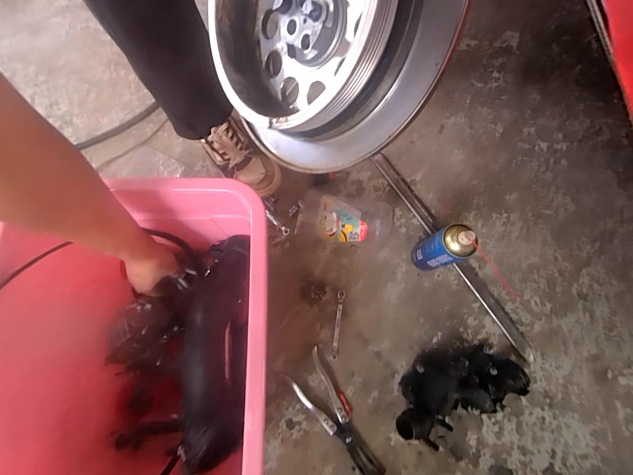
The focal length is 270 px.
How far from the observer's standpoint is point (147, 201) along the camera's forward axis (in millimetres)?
369

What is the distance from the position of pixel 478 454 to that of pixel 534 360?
0.730ft

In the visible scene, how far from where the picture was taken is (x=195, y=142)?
0.704 m

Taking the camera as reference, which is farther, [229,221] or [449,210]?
[449,210]

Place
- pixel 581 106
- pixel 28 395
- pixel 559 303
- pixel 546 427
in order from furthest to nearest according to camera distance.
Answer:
1. pixel 581 106
2. pixel 559 303
3. pixel 546 427
4. pixel 28 395

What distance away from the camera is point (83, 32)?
81.7 centimetres

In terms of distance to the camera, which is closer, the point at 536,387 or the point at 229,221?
the point at 229,221

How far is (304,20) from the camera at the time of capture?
0.208 metres

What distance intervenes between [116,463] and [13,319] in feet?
0.974

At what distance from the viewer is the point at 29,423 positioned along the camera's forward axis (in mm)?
351

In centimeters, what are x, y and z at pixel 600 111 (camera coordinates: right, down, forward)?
(76.2, -33.7, 72.1)

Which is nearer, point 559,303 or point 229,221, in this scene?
point 229,221

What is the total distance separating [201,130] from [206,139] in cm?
3.9

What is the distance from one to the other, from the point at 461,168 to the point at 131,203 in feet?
2.326

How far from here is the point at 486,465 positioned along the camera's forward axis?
1.701ft

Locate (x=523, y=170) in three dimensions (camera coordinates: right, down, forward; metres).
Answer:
(0.529, -0.171, 0.689)

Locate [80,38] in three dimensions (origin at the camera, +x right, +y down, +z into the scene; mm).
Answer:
(-702, -592, 801)

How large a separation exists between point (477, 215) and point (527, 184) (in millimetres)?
164

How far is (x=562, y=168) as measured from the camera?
68.2cm

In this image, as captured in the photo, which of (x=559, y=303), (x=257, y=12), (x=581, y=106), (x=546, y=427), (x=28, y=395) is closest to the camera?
(x=257, y=12)

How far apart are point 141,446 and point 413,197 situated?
0.738m

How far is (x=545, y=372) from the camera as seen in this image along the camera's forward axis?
1.862 ft

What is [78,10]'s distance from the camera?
835 millimetres
